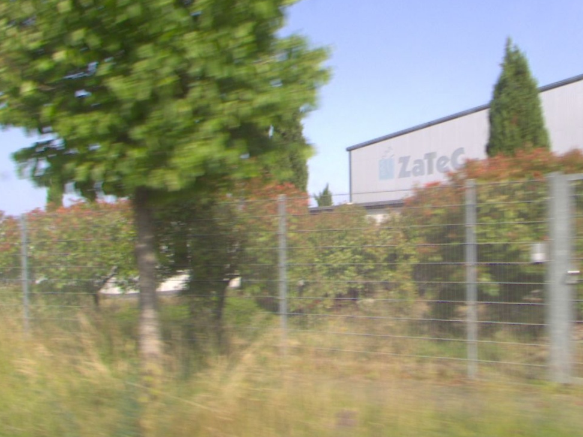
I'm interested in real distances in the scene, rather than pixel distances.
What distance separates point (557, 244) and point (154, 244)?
3.72 metres

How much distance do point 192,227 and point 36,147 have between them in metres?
3.72

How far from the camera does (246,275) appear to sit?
8.65 m

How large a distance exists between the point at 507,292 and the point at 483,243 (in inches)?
43.6

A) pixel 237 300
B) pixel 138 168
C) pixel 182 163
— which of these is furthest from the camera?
pixel 237 300

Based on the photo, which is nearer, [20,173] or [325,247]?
[20,173]

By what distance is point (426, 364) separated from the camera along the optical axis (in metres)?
6.64

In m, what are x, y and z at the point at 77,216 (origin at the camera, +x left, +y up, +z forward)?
(3.51, 0.00, 10.39)

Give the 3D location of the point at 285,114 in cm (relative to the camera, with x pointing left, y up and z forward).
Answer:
(3, 72, 435)

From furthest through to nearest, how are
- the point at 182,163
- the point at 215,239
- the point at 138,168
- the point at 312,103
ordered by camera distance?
the point at 215,239 → the point at 138,168 → the point at 312,103 → the point at 182,163

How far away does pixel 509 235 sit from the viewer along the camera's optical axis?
22.5 feet

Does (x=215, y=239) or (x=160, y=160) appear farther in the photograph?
(x=215, y=239)

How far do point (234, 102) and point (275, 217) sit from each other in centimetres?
459

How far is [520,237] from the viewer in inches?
269

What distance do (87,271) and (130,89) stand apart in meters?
7.41

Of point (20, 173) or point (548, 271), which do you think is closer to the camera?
point (20, 173)

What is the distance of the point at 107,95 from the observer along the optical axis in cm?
409

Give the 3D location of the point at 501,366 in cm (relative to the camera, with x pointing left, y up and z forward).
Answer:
(-239, -163, 640)

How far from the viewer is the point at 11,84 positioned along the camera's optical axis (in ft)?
12.9

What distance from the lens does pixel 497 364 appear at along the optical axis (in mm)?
6535

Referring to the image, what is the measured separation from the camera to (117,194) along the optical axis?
503 cm

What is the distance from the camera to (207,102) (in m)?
3.90

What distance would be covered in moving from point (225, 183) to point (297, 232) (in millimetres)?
4244
